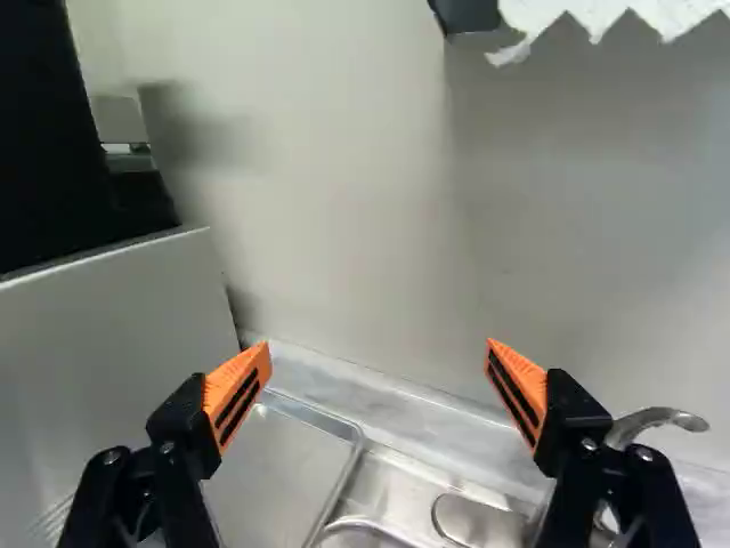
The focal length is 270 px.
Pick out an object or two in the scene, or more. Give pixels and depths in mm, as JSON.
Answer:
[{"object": "tray", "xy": [274, 462], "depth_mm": 404}]

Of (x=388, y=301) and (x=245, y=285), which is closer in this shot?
(x=388, y=301)

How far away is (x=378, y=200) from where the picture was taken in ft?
1.101

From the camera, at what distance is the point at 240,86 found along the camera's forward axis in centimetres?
34.7

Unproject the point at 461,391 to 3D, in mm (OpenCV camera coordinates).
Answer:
(126, 157, 400)

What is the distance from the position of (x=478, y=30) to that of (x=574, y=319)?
30.2cm

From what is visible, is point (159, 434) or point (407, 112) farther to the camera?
point (407, 112)

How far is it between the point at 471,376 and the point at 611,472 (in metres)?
0.294

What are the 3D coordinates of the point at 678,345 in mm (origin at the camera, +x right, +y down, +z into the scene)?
(314, 64, 274)

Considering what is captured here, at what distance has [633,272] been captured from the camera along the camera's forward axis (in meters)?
0.265

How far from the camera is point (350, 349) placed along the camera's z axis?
0.454 metres

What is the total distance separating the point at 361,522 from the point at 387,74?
524 mm

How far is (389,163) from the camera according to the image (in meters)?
0.314

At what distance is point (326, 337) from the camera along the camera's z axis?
1.518ft

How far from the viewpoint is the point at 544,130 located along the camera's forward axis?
0.818 feet

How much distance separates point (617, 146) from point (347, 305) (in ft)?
1.152

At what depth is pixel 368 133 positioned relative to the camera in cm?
30.9
